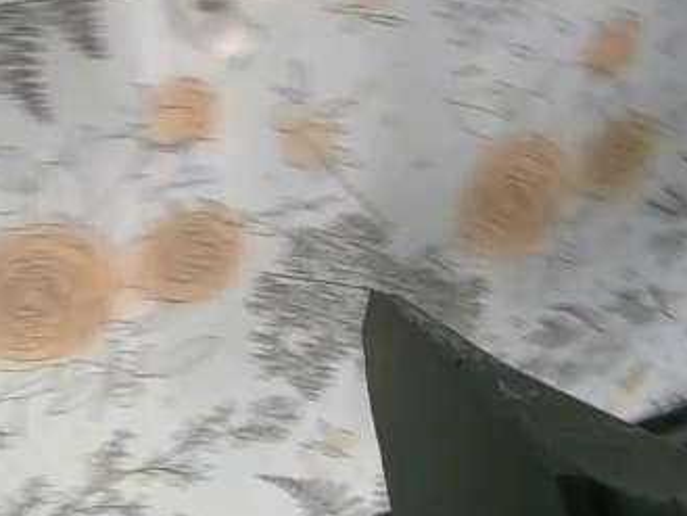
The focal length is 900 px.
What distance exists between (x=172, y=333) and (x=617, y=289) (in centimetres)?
16.6

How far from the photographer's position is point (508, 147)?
277 millimetres

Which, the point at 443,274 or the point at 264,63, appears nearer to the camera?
the point at 264,63

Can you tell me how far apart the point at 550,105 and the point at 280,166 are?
9.0cm

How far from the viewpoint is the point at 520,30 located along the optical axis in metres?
0.260

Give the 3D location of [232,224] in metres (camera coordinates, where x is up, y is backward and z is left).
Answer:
(0.009, -0.236, 0.030)

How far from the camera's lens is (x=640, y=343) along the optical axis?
0.353m

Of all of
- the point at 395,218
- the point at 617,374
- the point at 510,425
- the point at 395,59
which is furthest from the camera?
the point at 617,374

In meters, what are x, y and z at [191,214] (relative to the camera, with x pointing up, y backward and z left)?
(0.011, -0.228, 0.039)

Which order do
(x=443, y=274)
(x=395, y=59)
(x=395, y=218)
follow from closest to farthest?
(x=395, y=59) < (x=395, y=218) < (x=443, y=274)

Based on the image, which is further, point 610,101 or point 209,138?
point 610,101

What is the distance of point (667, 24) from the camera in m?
0.290

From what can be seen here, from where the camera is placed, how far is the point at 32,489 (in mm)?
239

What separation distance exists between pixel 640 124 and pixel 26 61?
0.651 ft

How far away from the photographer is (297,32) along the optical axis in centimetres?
22.2

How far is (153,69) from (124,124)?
1.5 centimetres

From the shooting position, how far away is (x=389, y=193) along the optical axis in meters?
0.260

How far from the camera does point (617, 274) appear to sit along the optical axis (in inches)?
12.97

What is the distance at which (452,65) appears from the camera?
253 mm

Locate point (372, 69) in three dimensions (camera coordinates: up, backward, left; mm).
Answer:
(50, -239, -7)

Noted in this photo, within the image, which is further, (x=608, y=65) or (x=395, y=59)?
(x=608, y=65)

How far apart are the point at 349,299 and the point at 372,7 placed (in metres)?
0.085
